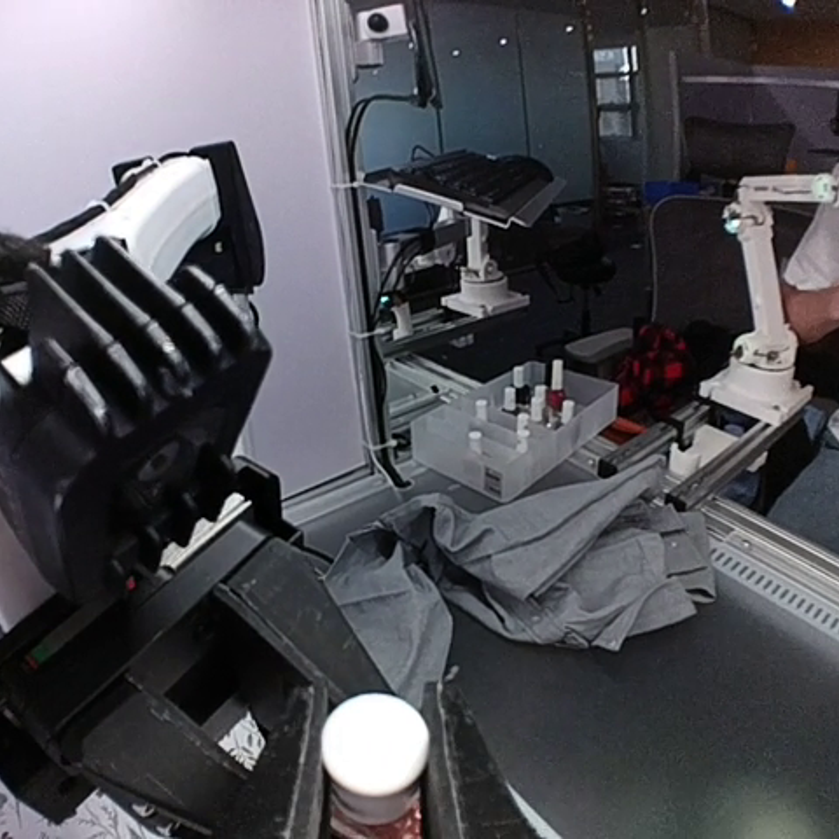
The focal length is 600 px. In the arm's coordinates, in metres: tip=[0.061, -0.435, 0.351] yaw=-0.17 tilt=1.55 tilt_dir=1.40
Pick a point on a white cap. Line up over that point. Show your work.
White cap: pixel (374, 734)
Where the gripper would land: below the picture
Offset right in the picture ~ 0.002 m
Offset up in the picture ~ -0.014 m (as if seen from straight overhead; perspective puts the point's pixel above the landing spot)
Picture right, in the arm's axes = (cos(yaw), sin(yaw)) = (cos(-0.17), sin(-0.17)) = (0.986, -0.169)
Picture up, in the arm's axes = (-sin(yaw), cos(yaw)) = (0.169, 0.986)
Move = offset right * picture right + offset up * picture up = 0.002 * (0.986, -0.169) + (-0.014) * (0.169, 0.986) = (0.000, -0.014) m
Target = tip + move = (0.061, -0.435) + (0.000, -0.014) = (0.061, -0.449) m
Length of the move = sqrt(0.000**2 + (-0.014)**2) = 0.014 m
Lined up before moving (within 0.02 m)? 0.014 < 0.02, so yes
